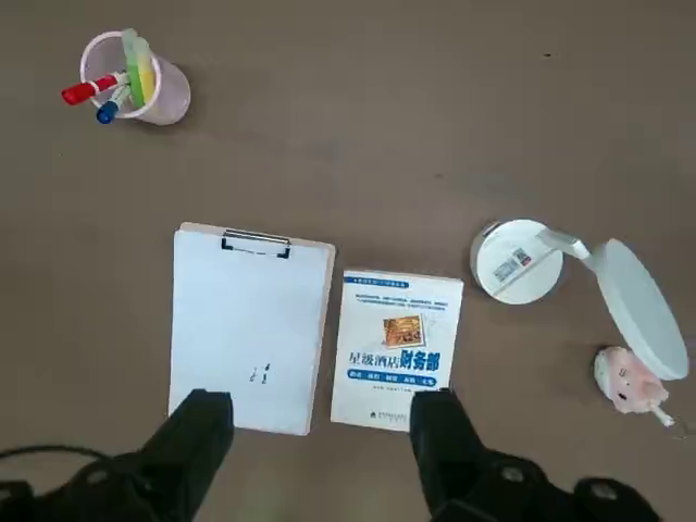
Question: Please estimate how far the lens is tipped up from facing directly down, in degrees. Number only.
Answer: 12

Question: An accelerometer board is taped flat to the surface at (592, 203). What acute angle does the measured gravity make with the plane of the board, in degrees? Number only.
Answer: 90

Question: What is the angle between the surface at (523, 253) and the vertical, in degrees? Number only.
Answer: 88

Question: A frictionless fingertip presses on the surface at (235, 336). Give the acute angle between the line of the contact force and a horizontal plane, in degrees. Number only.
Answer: 88

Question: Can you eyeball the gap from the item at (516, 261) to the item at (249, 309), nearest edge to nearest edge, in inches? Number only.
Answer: 7

